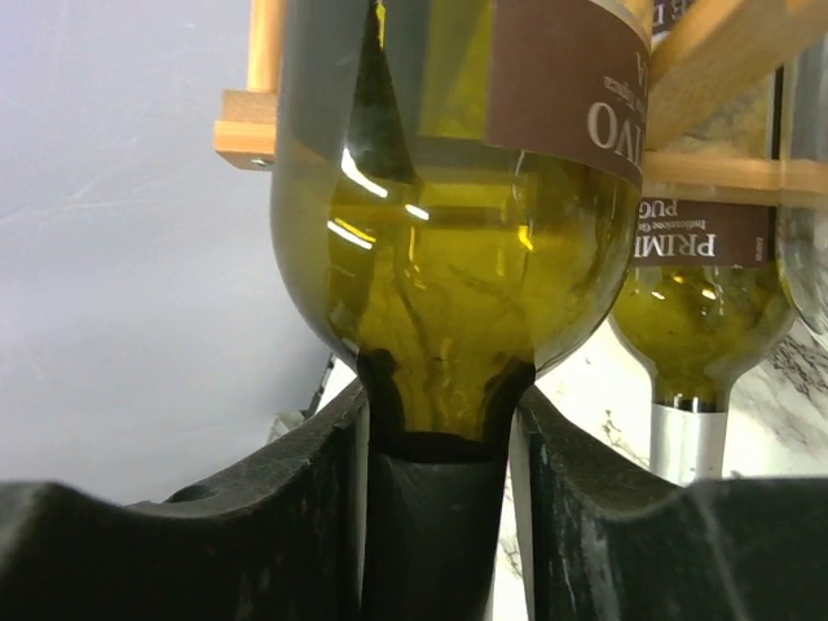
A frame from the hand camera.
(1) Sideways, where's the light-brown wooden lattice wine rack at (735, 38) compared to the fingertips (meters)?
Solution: 0.05 m right.
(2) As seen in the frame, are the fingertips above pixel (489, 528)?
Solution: Yes.
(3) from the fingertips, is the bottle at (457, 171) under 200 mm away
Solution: Yes.
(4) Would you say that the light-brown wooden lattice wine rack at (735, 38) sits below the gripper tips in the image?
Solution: No.
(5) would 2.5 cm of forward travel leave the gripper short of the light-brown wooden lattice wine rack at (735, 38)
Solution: No.
